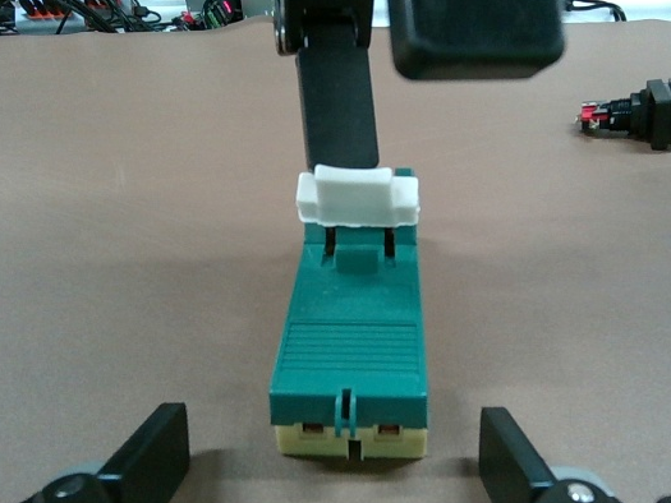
Query: Depth-wise, the white lever at (358, 199) or the load switch at (353, 341): which comes first?
A. the white lever
B. the load switch
Result: B
Query: Depth-wise, pixel (35, 262) or pixel (51, 206): which comes first?
A. pixel (35, 262)
B. pixel (51, 206)
Result: A
Query: Depth-wise, pixel (490, 213) or pixel (38, 38): which comes first?
A. pixel (490, 213)
B. pixel (38, 38)
Result: A
Query: Depth-wise, pixel (592, 275) or pixel (303, 401): which comes first?
A. pixel (592, 275)
B. pixel (303, 401)
Result: B
Query: If I'm looking through this camera, how far away is pixel (95, 409)?
A. 66.6 in
B. 14.3 in
C. 30.9 in
D. 6.6 in
Result: D
